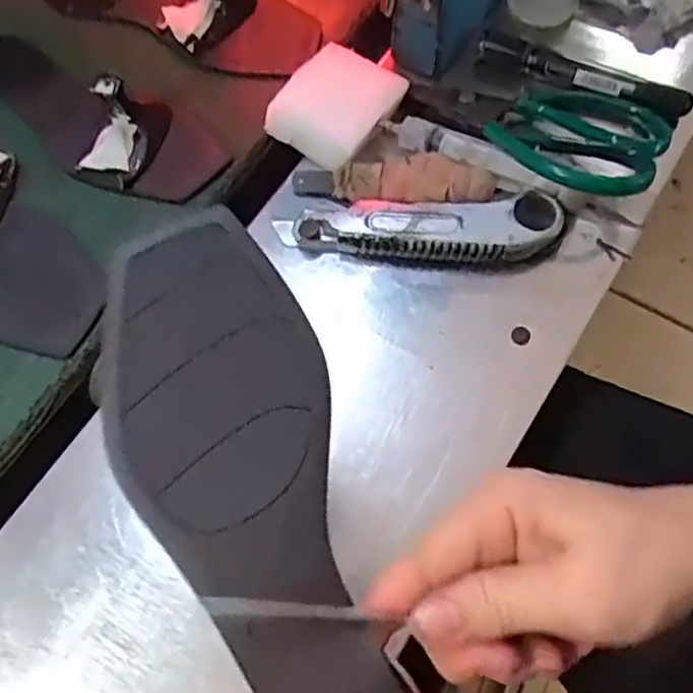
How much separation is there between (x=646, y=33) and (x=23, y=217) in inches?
17.20

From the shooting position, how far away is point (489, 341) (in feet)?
1.347

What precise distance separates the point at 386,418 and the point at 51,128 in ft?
1.019

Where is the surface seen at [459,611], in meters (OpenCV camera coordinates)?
(0.040, 0.093, 0.260)

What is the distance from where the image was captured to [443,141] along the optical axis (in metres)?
0.445

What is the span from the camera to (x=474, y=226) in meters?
0.416

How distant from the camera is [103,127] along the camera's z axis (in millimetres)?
493

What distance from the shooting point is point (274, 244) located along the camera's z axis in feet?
1.456

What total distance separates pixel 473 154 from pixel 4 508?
33.2 centimetres

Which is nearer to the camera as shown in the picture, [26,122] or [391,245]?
[391,245]

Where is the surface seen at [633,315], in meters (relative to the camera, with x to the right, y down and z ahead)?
(0.483, -0.052, 1.243)

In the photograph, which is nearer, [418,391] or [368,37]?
[418,391]

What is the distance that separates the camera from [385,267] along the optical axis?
1.414 feet

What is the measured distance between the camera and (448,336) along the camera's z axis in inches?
16.18

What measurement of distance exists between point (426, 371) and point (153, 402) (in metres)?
0.184

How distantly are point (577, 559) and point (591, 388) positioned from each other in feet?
0.870

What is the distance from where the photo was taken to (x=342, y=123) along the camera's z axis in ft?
1.481

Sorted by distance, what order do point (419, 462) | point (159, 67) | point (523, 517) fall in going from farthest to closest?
1. point (159, 67)
2. point (419, 462)
3. point (523, 517)

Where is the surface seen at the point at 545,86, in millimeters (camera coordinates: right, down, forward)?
(128, -168, 477)

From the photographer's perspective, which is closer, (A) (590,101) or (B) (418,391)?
(B) (418,391)

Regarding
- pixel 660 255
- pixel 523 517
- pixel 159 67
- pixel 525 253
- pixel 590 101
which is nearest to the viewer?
pixel 523 517

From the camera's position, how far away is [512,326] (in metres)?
0.417
